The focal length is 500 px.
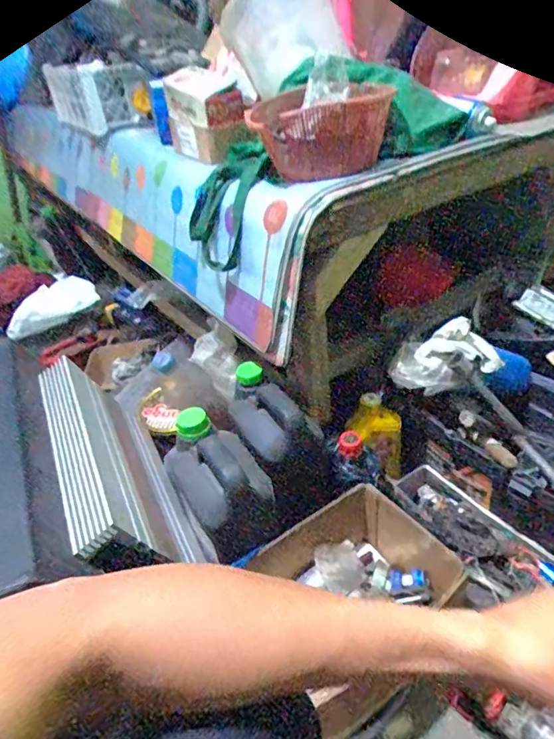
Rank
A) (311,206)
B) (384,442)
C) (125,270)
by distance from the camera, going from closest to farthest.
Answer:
(311,206)
(384,442)
(125,270)

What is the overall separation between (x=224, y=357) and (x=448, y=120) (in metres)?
0.545

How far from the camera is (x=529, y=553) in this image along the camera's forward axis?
2.645 ft

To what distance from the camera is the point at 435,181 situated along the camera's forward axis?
78.4 centimetres

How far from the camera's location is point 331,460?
2.732 feet

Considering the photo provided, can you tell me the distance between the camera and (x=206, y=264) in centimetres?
83.8

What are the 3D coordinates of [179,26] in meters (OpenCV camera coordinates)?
(-0.257, -0.901, 1.317)

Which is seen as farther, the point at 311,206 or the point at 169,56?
the point at 169,56

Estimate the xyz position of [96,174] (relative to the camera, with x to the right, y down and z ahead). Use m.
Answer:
(-0.433, -0.468, 1.204)

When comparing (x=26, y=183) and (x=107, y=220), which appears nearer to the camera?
(x=107, y=220)

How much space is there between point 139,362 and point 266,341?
29.72 inches

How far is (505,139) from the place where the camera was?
0.811m

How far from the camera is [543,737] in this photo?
639 mm

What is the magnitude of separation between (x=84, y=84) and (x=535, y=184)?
0.935 m

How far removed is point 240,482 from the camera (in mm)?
718

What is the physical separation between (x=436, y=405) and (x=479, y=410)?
0.071 meters

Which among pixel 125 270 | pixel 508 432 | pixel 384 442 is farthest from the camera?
pixel 125 270

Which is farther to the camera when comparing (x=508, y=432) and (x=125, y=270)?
(x=125, y=270)

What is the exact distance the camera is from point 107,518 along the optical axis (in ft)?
1.896

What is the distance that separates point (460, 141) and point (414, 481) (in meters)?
0.599

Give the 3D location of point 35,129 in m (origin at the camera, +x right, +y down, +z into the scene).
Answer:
(-0.689, -0.683, 1.431)

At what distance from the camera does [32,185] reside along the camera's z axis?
64.27 inches

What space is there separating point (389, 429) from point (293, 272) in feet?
1.299
